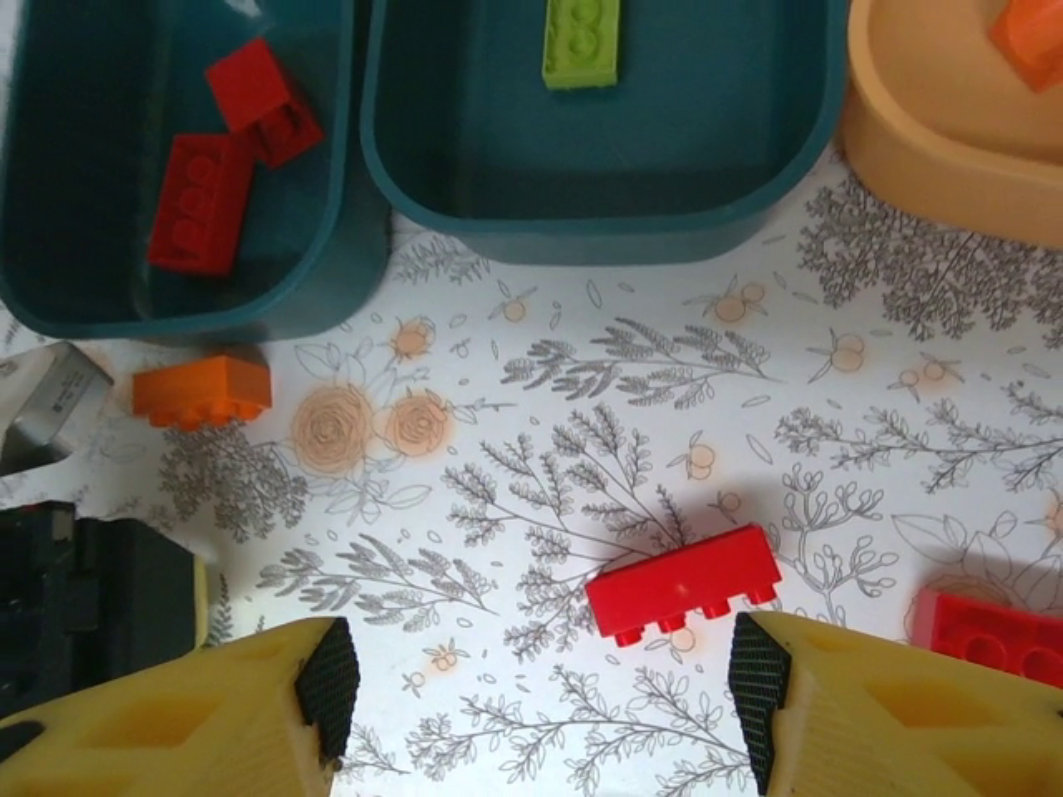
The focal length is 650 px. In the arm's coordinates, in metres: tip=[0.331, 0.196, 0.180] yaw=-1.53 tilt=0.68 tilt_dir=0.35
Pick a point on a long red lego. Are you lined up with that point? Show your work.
Long red lego: at (728, 565)
Where the gripper would land if it went straight down: (636, 580)
Offset right in the picture ≈ 0.031 m
Offset up in the picture ≈ 0.004 m
Picture right, in the arm's axes = (cos(yaw), sin(yaw)) = (cos(-1.53), sin(-1.53)) = (0.041, -0.999)
Picture up, in the arm's axes = (-sin(yaw), cos(yaw)) = (0.999, 0.041)
Move = offset right * picture right + offset up * picture up = 0.031 * (0.041, -0.999) + 0.004 * (0.999, 0.041) = (0.005, -0.031) m
Goal = tip + move = (0.331, 0.196) + (0.005, -0.031) = (0.336, 0.165) m
Distance to move = sqrt(0.005^2 + (-0.031)^2) = 0.031 m
Lined up (within 0.02 m)? 0.031 >= 0.02, so no
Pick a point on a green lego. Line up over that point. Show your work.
Green lego: at (582, 48)
Where the gripper would land if it went straight down: (636, 580)
Offset right in the picture ≈ -0.014 m
Offset up in the picture ≈ 0.220 m
Picture right, in the arm's axes = (cos(yaw), sin(yaw)) = (cos(-1.53), sin(-1.53)) = (0.041, -0.999)
Picture up, in the arm's axes = (-sin(yaw), cos(yaw)) = (0.999, 0.041)
Move = offset right * picture right + offset up * picture up = -0.014 * (0.041, -0.999) + 0.220 * (0.999, 0.041) = (0.219, 0.023) m
Goal = tip + move = (0.331, 0.196) + (0.219, 0.023) = (0.550, 0.219) m
Distance to move = sqrt(0.219^2 + 0.023^2) = 0.220 m
Already lined up (within 0.02 m)? 0.220 >= 0.02, so no
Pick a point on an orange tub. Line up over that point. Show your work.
Orange tub: at (920, 70)
Where the gripper would land if it went straight down: (636, 580)
Offset right in the picture ≈ 0.119 m
Offset up in the picture ≈ 0.192 m
Picture right, in the arm's axes = (cos(yaw), sin(yaw)) = (cos(-1.53), sin(-1.53)) = (0.041, -0.999)
Picture up, in the arm's axes = (-sin(yaw), cos(yaw)) = (0.999, 0.041)
Move = offset right * picture right + offset up * picture up = 0.119 * (0.041, -0.999) + 0.192 * (0.999, 0.041) = (0.197, -0.111) m
Goal = tip + move = (0.331, 0.196) + (0.197, -0.111) = (0.528, 0.085) m
Distance to move = sqrt(0.197^2 + (-0.111)^2) = 0.226 m
Already lined up (within 0.02 m)? 0.226 >= 0.02, so no
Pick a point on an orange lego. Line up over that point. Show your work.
Orange lego: at (223, 389)
Where the gripper would land if it went straight down: (636, 580)
Offset right in the picture ≈ -0.168 m
Offset up in the picture ≈ 0.076 m
Picture right, in the arm's axes = (cos(yaw), sin(yaw)) = (cos(-1.53), sin(-1.53)) = (0.041, -0.999)
Picture up, in the arm's axes = (-sin(yaw), cos(yaw)) = (0.999, 0.041)
Move = offset right * picture right + offset up * picture up = -0.168 * (0.041, -0.999) + 0.076 * (0.999, 0.041) = (0.069, 0.171) m
Goal = tip + move = (0.331, 0.196) + (0.069, 0.171) = (0.400, 0.367) m
Distance to move = sqrt(0.069^2 + 0.171^2) = 0.184 m
Already lined up (within 0.02 m)? 0.184 >= 0.02, so no
